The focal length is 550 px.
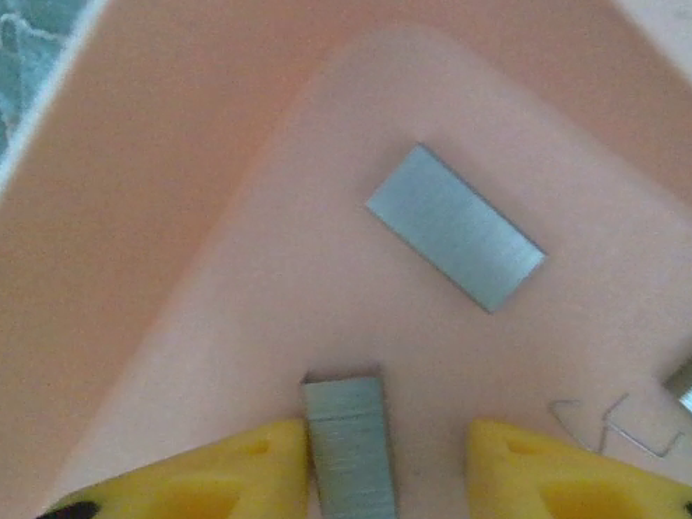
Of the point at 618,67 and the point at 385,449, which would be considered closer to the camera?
the point at 618,67

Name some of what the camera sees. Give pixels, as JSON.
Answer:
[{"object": "tray", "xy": [202, 188]}]

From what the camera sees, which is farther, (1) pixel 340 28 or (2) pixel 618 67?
(1) pixel 340 28

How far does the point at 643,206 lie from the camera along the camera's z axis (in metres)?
0.080

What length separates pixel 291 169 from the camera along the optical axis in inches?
3.39

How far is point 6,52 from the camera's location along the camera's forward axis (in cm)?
8.9

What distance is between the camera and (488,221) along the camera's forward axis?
7.9 centimetres

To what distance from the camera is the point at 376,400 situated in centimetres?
8.8

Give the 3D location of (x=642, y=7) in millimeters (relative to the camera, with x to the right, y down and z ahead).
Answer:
(25, -21, 44)

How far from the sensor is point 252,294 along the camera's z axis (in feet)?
0.299

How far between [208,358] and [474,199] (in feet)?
0.169

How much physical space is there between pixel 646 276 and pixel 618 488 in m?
0.033

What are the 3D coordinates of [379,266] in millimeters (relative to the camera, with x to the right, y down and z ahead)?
(5, 1, 87)

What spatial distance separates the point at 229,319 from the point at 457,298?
38 mm

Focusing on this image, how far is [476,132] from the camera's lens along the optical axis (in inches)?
3.18

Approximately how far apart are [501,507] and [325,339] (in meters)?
0.038

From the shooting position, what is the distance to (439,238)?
0.262 feet
